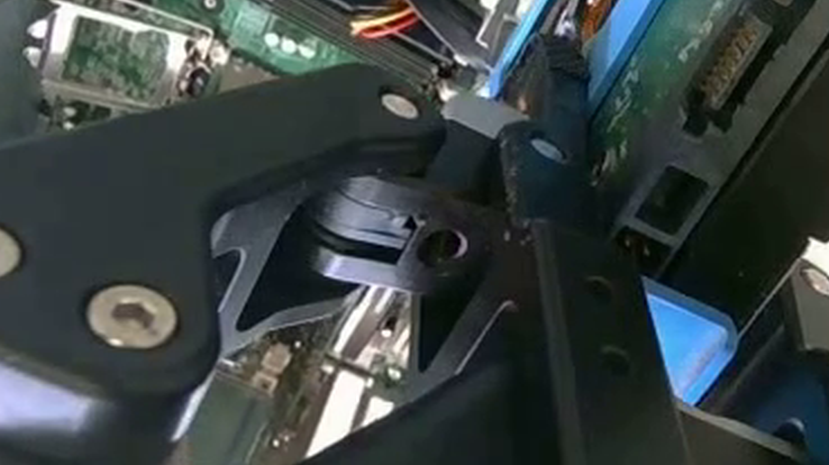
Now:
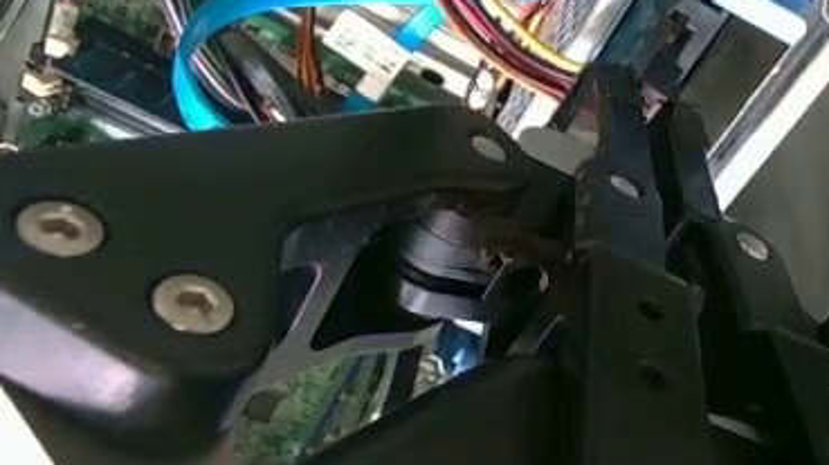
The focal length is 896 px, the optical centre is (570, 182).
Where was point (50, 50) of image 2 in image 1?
out of view
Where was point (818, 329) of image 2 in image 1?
on the gripper
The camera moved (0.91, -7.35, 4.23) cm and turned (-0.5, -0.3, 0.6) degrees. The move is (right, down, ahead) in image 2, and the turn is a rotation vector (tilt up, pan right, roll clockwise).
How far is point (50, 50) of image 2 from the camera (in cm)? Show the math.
Same point in image 1: out of view, so can't triangulate
Depth by eye: about 30.4 cm
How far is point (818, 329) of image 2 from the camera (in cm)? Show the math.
Same point in image 1: it moves with the camera, so can't triangulate
Depth by eye: about 11.8 cm
